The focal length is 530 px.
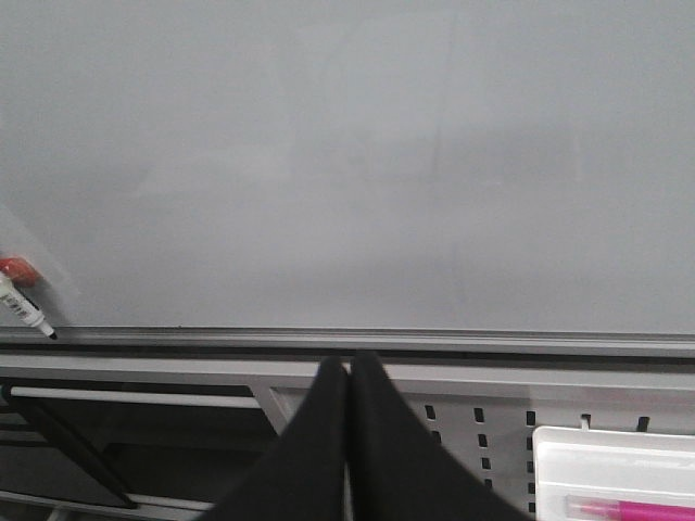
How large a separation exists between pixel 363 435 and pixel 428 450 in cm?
1.1

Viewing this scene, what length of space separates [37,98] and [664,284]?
35.6 centimetres

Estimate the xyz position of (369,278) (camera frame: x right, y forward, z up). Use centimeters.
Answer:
(1.1, 33.7, -1.9)

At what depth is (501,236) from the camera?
29.4 centimetres

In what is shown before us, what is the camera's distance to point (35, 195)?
34.2 centimetres

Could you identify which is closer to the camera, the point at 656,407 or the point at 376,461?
the point at 376,461

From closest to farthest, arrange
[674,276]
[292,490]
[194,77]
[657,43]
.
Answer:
[292,490], [657,43], [194,77], [674,276]

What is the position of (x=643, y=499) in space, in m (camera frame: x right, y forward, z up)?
(0.208, 0.383, -0.179)

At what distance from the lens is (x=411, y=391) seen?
41.3 centimetres

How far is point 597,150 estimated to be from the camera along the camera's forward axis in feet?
0.813

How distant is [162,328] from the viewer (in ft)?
1.370

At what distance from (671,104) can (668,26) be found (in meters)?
0.035

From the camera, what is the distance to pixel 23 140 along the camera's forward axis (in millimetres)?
311

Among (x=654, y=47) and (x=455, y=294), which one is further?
(x=455, y=294)

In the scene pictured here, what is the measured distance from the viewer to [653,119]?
0.233 m

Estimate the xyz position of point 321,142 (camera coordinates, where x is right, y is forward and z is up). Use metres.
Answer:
(-0.015, 0.273, 0.055)

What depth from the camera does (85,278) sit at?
0.392 meters

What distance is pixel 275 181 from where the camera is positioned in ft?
0.973

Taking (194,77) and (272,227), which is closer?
(194,77)

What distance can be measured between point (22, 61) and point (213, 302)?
187 millimetres

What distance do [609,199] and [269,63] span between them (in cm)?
17.8

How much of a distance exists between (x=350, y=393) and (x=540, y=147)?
0.196 meters

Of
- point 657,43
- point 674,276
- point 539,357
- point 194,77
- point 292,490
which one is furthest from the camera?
point 539,357
